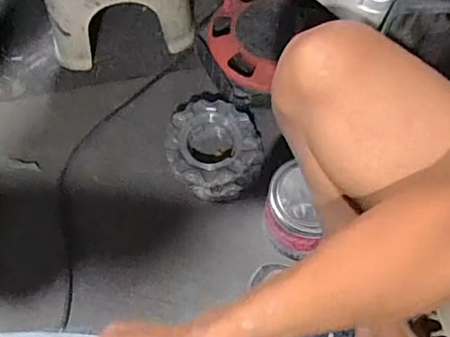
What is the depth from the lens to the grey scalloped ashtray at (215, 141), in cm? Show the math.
Edges: (215, 93), (215, 202)
True size parallel to the image plane: about 16.6 cm
Size in the image = 202 - 93 = 109 px
Focal length: about 510 px
Distance from the camera = focal length * true size / size in the image = 510 * 16.6 / 109 = 77.7 cm
